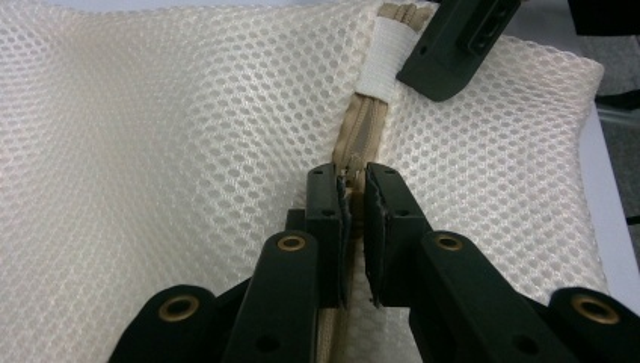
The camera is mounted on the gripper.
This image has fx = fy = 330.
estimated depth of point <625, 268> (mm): 113
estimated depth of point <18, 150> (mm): 128
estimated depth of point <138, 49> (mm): 146
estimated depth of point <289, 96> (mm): 121
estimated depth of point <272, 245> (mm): 69
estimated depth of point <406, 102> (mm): 133
